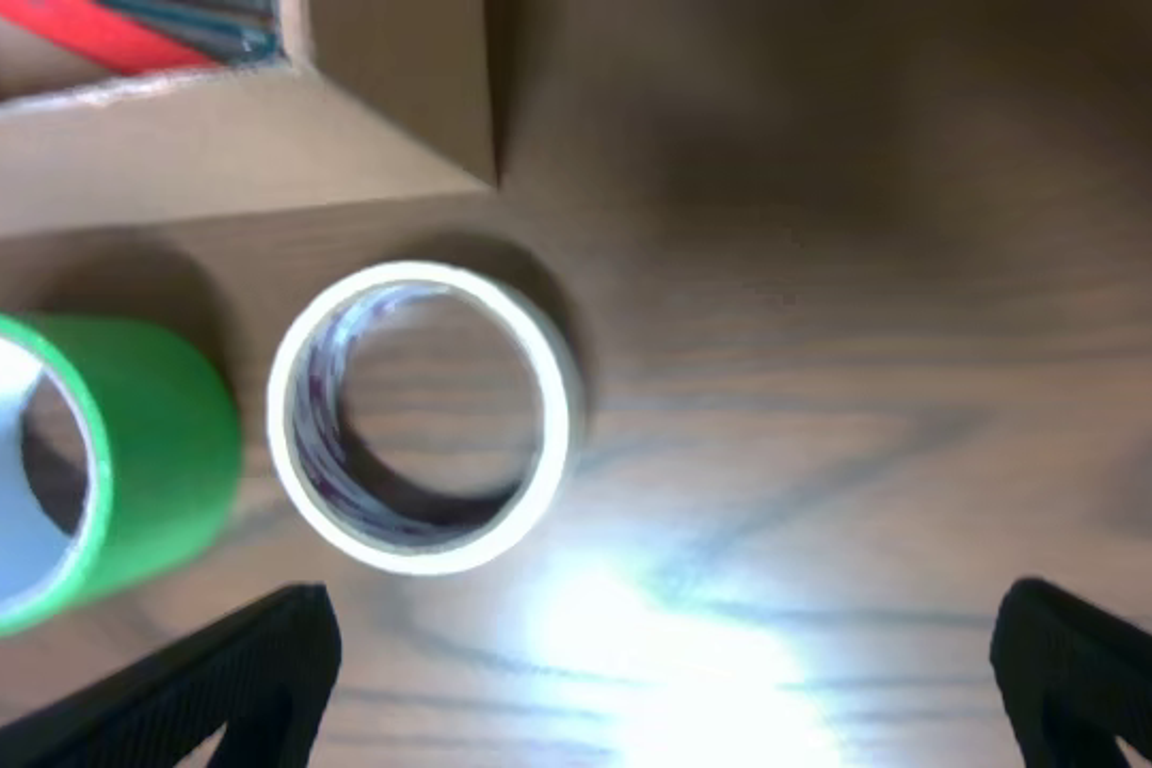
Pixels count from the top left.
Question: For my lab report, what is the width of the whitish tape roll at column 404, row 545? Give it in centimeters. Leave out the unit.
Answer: 9.0

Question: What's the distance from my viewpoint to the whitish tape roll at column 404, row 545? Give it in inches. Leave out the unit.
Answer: 8.1

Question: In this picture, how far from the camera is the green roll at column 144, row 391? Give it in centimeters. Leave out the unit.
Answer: 19.6

